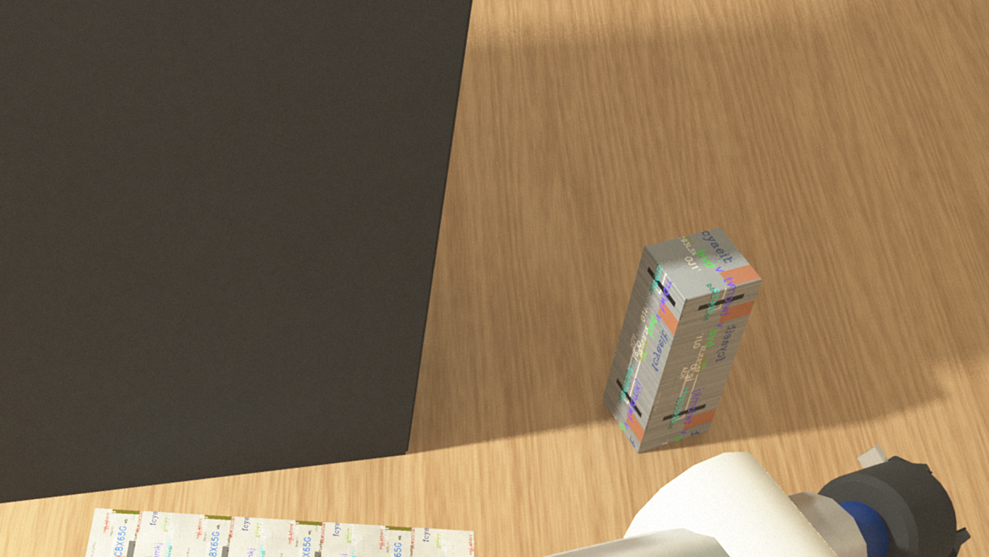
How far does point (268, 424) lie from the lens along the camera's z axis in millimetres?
1199

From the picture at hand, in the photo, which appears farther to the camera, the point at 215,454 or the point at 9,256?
the point at 215,454

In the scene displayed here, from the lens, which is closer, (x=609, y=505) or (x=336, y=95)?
(x=336, y=95)

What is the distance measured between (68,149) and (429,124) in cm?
23.3

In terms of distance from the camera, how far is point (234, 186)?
101.7 centimetres

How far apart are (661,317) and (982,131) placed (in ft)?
2.183

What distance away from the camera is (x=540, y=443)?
1299 millimetres

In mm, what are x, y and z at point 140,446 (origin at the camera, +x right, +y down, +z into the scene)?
(-273, 129, 1180)

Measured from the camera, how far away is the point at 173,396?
114.9cm

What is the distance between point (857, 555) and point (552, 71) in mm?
926

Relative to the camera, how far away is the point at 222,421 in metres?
1.183

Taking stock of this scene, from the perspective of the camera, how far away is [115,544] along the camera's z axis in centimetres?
117.3

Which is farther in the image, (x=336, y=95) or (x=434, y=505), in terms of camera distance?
(x=434, y=505)

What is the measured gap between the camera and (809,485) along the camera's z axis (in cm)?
130.5

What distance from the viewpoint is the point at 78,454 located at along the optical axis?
45.98 inches

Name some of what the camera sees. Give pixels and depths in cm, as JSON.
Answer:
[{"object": "box", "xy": [679, 338], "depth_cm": 120.9}]

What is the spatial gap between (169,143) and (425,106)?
0.548ft

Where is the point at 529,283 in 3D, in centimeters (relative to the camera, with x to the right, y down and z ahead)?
(3.3, 0.5, 143.5)
